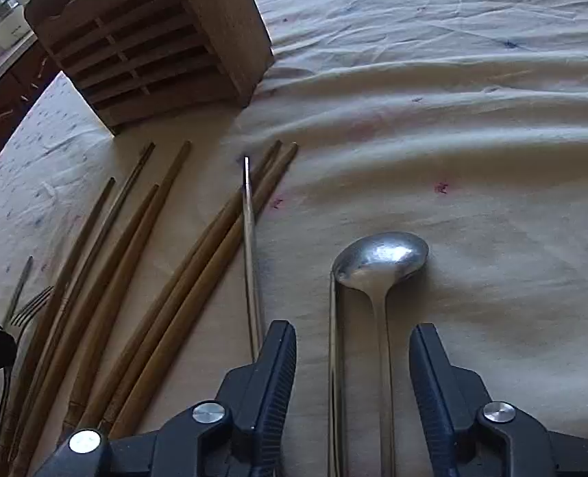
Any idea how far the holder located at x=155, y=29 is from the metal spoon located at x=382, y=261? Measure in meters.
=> ~0.202 meters
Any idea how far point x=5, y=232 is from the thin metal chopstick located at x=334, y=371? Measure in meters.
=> ~0.340 meters
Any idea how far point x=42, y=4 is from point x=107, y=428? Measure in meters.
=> ~0.294 meters
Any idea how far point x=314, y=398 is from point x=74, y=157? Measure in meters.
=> ~0.316 meters
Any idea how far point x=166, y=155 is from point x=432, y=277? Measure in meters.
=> ~0.196 meters
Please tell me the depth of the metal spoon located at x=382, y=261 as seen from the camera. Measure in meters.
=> It's about 0.148 meters away.
